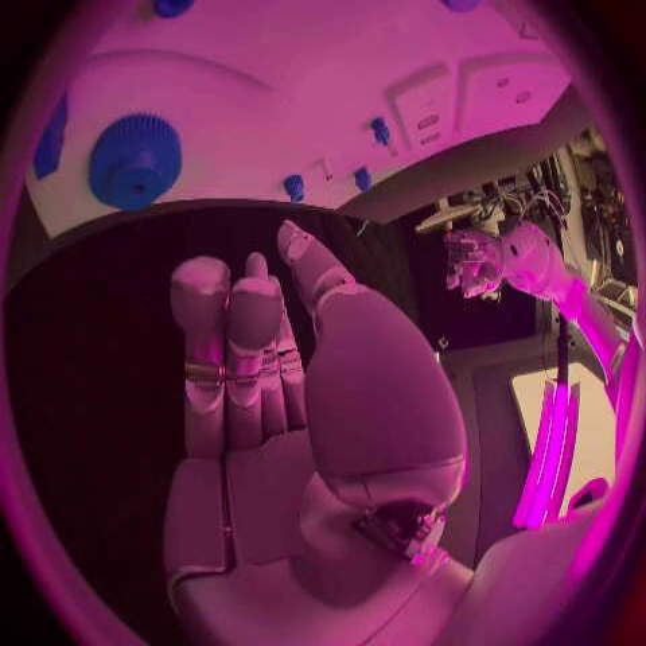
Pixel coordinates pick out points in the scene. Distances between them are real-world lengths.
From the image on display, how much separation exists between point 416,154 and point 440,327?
2.872 metres

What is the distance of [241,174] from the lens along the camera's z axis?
0.139m

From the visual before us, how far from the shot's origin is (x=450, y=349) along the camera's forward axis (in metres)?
2.405

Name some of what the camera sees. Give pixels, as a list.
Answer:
- blue gear (136,160)

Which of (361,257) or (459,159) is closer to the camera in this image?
(459,159)

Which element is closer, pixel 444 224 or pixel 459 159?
pixel 459 159

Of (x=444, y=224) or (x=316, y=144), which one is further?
(x=444, y=224)

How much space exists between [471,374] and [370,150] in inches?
104.90

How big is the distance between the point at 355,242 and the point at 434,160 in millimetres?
879

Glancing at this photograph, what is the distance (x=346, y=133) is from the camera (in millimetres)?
135

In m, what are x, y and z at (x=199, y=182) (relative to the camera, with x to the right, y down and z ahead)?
(-0.103, -0.096, 0.119)

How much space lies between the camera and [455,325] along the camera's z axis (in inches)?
88.75

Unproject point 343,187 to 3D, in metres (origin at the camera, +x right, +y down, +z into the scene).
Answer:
(0.040, -0.167, 0.252)

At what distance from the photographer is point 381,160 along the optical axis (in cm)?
19.9

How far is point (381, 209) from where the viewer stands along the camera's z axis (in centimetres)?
44.3

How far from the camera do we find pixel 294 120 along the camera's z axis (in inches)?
4.07

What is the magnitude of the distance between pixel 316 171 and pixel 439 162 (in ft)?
0.745

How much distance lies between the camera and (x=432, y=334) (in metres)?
2.566
